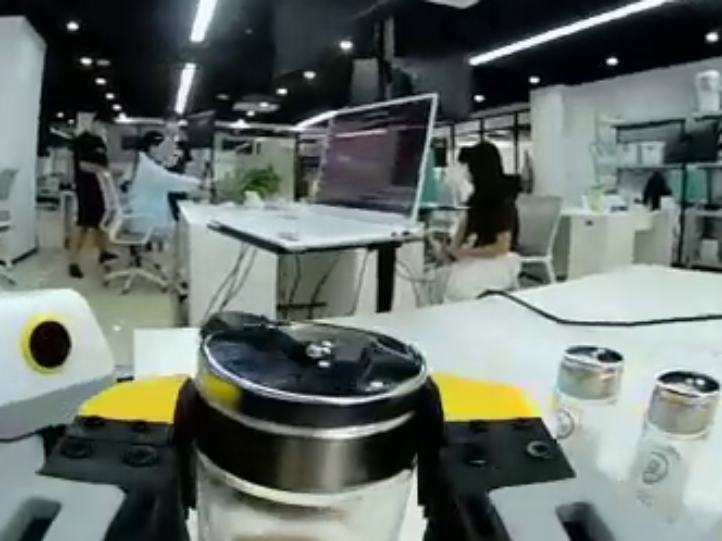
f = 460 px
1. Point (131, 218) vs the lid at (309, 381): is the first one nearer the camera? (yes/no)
No.
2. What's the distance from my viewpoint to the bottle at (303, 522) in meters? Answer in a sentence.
Seen from the camera, the bottle at (303, 522) lies at a depth of 0.09m.
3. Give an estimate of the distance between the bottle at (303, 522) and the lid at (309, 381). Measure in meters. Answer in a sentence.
A string stretched from the bottle at (303, 522) to the lid at (309, 381) would measure 0.03m.
